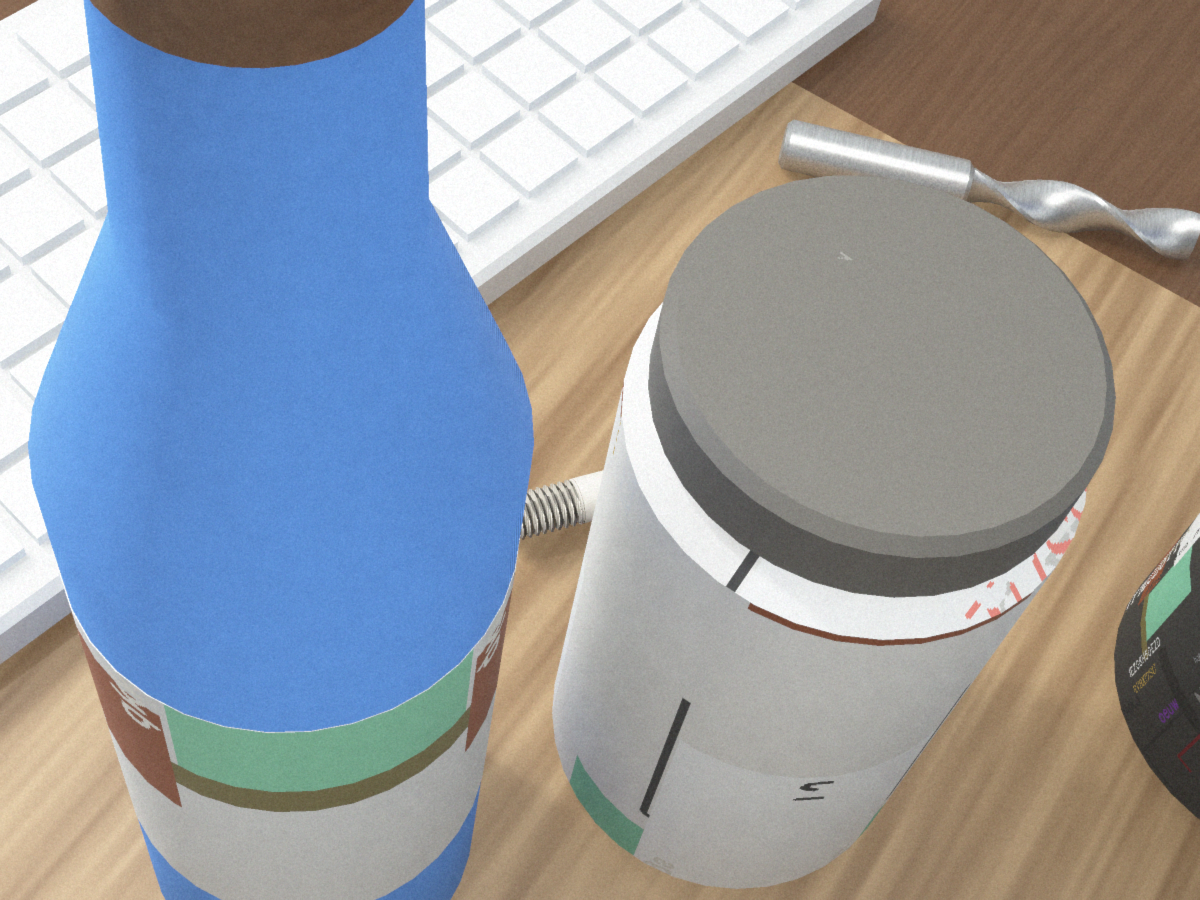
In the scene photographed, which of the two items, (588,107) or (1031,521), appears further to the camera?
(588,107)

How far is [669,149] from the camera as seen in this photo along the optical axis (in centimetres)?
40.9

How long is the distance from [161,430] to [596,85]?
0.257 m

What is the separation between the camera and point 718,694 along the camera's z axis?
0.256 metres

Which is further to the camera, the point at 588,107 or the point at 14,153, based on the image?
the point at 588,107

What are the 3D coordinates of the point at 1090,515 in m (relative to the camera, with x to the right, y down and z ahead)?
(0.109, 0.014, 0.381)

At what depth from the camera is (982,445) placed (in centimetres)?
22.5

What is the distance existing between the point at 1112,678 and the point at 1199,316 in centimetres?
10.4

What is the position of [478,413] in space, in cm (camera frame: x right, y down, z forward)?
(-1.4, -0.4, 19.2)

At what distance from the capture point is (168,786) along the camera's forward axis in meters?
0.239

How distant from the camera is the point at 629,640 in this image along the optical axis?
0.266 m

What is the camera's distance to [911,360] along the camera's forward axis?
0.758 ft

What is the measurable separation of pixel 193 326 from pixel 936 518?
0.099 meters

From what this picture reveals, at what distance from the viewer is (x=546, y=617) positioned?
1.157 feet

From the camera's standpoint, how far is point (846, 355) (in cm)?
23.0

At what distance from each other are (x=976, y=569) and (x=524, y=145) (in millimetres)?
205

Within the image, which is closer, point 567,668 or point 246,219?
point 246,219
